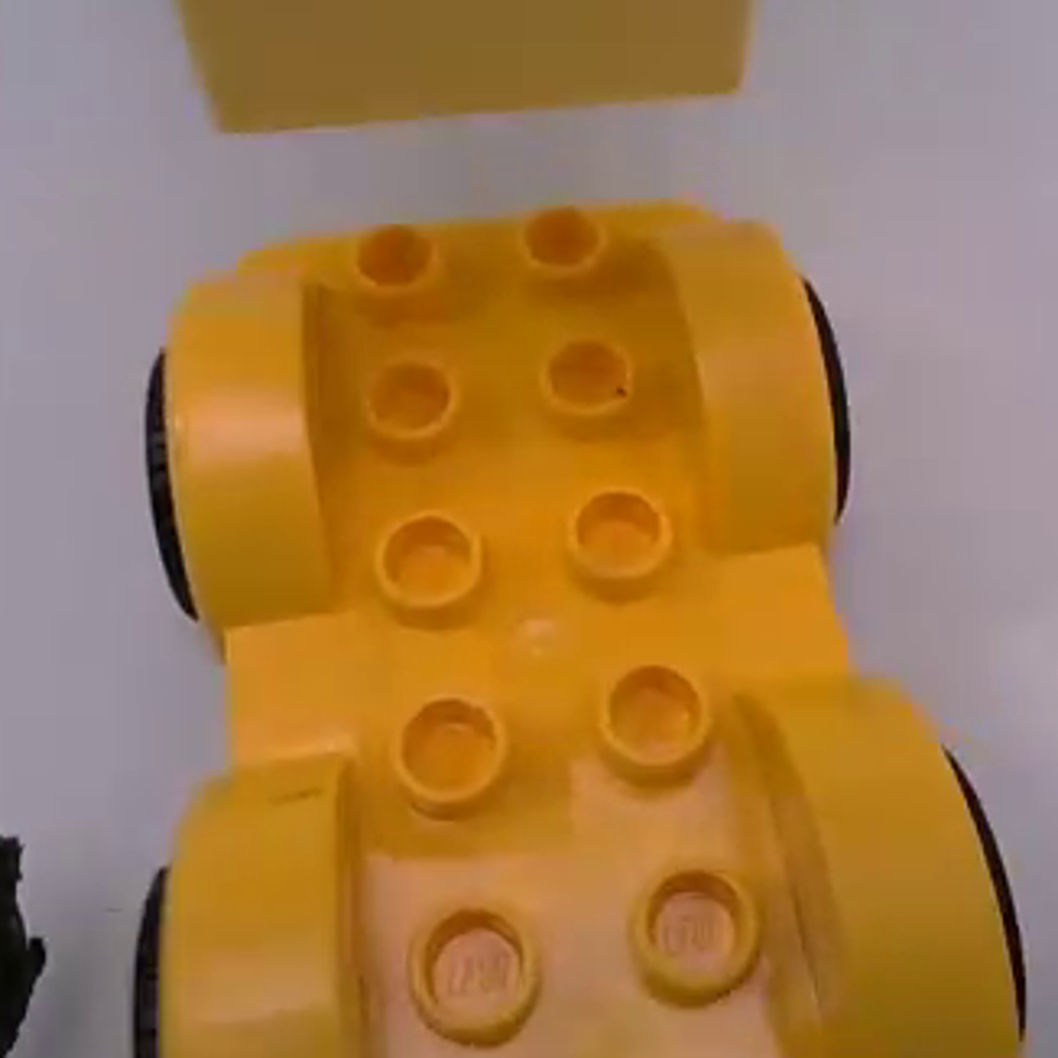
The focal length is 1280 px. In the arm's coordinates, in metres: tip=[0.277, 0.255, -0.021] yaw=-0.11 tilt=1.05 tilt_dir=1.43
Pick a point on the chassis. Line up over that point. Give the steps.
Chassis: at (540, 631)
Spot straight below the gripper: (639, 887)
Gap right in the image ≈ -0.007 m
Gap up in the image ≈ 0.019 m
Image right, in the arm's axes = (cos(yaw), sin(yaw)) = (cos(-0.11), sin(-0.11)) = (0.994, -0.110)
Image up, in the arm's axes = (-sin(yaw), cos(yaw)) = (0.110, 0.994)
Move = gap right · image right + gap up · image up = -0.007 · (0.994, -0.110) + 0.019 · (0.110, 0.994) = (-0.005, 0.020) m
Target = tip + move = (0.277, 0.255) + (-0.005, 0.020) = (0.272, 0.275) m
Distance to move = √((-0.005)² + 0.020²) = 0.021 m
Lined up to begin with (within 0.02 m)? 0.021 ≥ 0.02, so no
